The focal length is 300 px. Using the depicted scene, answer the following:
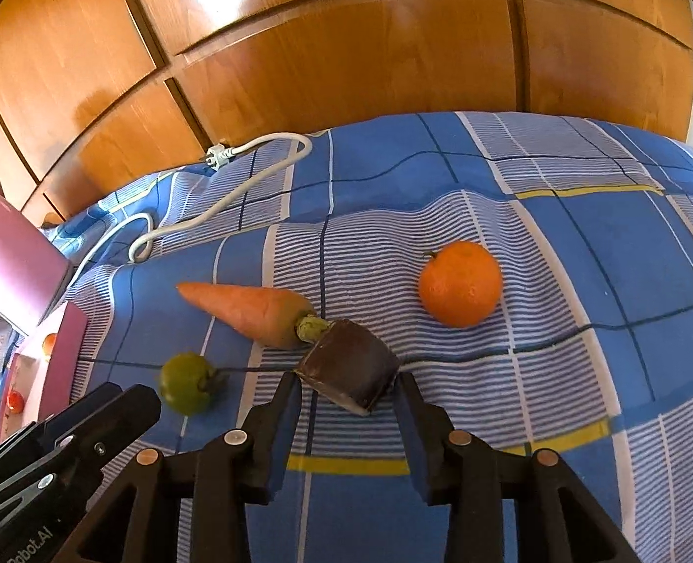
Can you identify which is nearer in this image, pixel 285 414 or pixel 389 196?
pixel 285 414

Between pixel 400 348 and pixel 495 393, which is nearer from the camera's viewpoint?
pixel 495 393

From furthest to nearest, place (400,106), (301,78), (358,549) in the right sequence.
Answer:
(400,106), (301,78), (358,549)

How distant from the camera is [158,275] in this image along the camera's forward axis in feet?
0.701

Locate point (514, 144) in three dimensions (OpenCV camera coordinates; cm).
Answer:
(14.7, -12.3, 21.7)

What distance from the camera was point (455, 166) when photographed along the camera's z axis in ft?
0.670

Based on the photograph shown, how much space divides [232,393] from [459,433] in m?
0.119

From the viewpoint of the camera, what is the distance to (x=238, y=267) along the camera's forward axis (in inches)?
7.60

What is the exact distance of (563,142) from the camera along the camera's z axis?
209 millimetres

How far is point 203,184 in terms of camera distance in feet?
1.027

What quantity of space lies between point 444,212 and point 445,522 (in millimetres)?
166

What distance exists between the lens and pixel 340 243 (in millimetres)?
184

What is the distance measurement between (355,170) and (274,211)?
2.90 inches

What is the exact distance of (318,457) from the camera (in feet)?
0.372

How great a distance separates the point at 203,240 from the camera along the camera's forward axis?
23.3 centimetres

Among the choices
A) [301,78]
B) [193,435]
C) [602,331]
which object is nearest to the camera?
[602,331]

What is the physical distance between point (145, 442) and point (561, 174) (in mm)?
345

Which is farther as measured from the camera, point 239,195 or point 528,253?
point 239,195

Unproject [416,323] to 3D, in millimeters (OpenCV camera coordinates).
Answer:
(34, 20, 142)

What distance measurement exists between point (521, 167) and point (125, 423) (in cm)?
29.0

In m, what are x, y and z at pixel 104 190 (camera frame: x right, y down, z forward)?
(-0.391, -0.156, 0.360)

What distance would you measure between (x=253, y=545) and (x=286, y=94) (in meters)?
0.381

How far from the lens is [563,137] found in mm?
214
